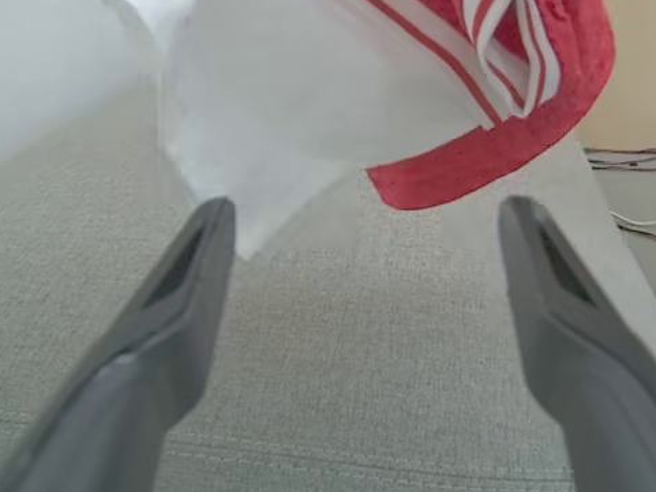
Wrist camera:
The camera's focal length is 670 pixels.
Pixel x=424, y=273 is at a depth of 38.8 cm.
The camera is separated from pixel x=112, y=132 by 59.6 cm.
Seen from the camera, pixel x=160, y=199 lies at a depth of 45.2 cm.
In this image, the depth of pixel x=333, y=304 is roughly 36.2 cm.
